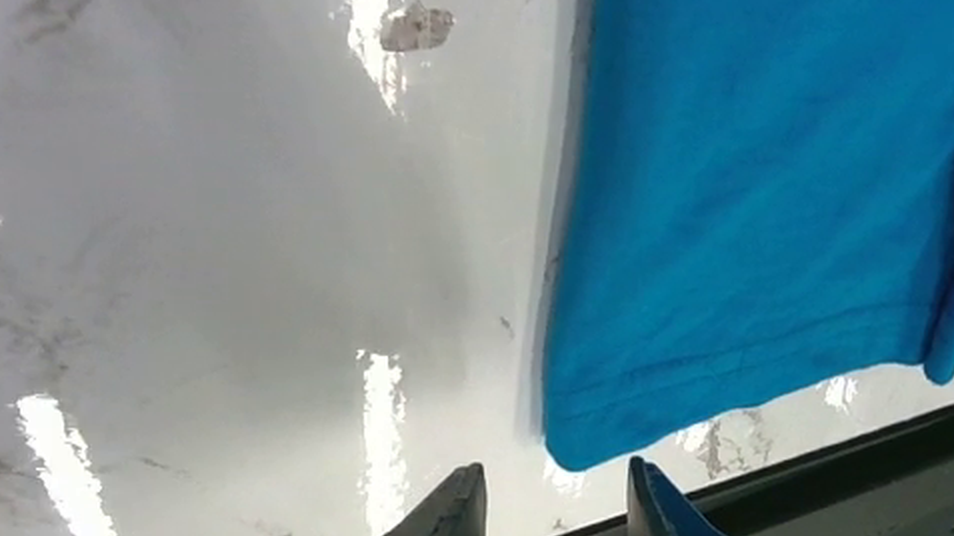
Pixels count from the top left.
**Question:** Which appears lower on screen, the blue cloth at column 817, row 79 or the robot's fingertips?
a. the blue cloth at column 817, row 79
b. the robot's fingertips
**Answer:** b.

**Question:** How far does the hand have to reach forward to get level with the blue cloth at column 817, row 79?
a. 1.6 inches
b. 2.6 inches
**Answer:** b.

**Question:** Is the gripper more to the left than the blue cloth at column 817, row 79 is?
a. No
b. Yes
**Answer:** b.

